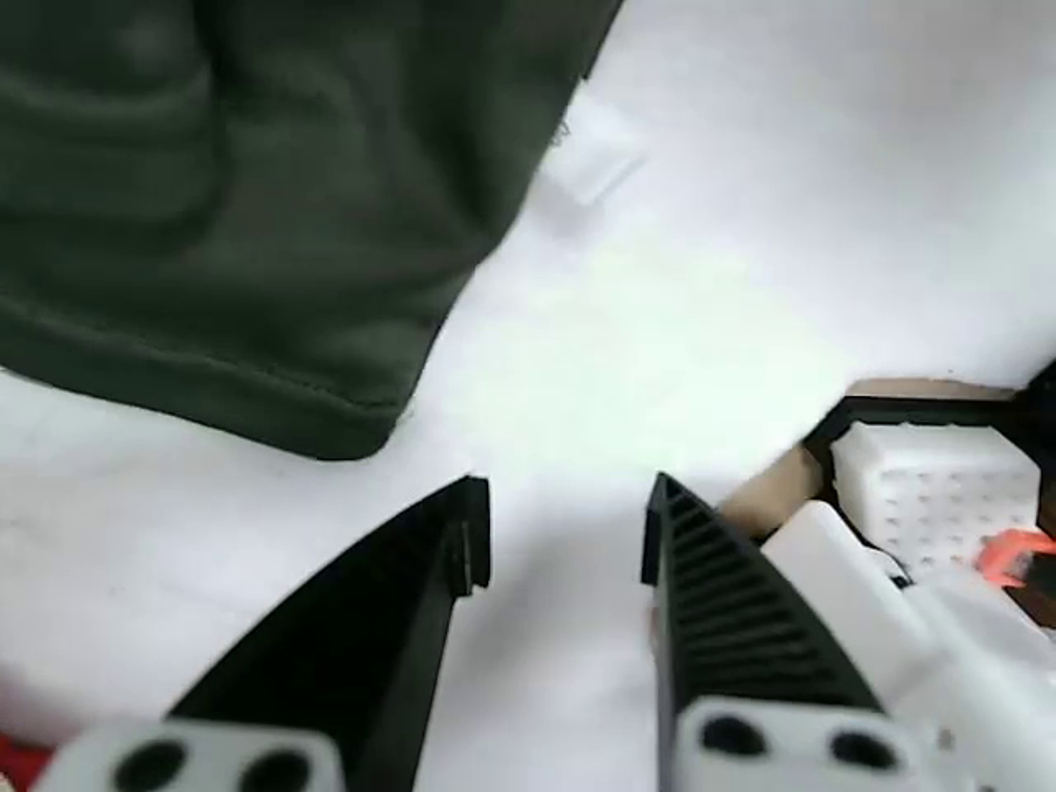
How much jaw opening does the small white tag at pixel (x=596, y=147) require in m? 0.016 m.
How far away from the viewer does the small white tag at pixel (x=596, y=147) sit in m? 0.147 m.
